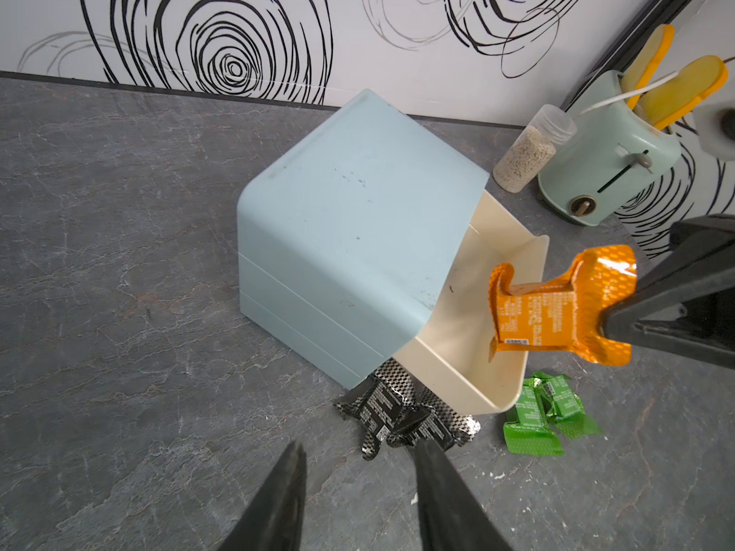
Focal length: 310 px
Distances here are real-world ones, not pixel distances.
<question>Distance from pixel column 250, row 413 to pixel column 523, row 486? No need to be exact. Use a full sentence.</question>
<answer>In the real scene, pixel column 523, row 486 and pixel column 250, row 413 are separated by 29 cm, point to point.</answer>
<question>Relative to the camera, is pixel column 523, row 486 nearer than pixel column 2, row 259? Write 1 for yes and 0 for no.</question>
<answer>0</answer>
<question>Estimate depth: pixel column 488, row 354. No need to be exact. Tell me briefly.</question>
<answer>The depth of pixel column 488, row 354 is 24 cm.</answer>
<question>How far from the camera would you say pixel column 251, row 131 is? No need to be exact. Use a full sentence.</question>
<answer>Relative to the camera, pixel column 251, row 131 sits at a depth of 43 cm.</answer>
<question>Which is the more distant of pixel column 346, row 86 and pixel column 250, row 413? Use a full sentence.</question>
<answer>Comparing pixel column 250, row 413 and pixel column 346, row 86, the more distant object is pixel column 346, row 86.</answer>
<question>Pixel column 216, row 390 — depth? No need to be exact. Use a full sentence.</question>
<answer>The camera is separated from pixel column 216, row 390 by 27 cm.</answer>
